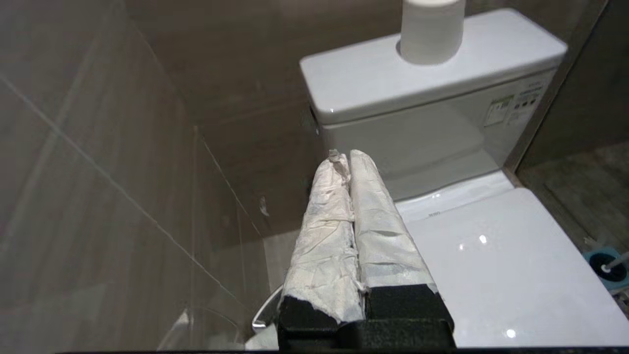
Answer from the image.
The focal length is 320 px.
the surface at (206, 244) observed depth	62.8 centimeters
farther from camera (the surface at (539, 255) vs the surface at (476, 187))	the surface at (476, 187)
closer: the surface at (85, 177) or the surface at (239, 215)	the surface at (85, 177)
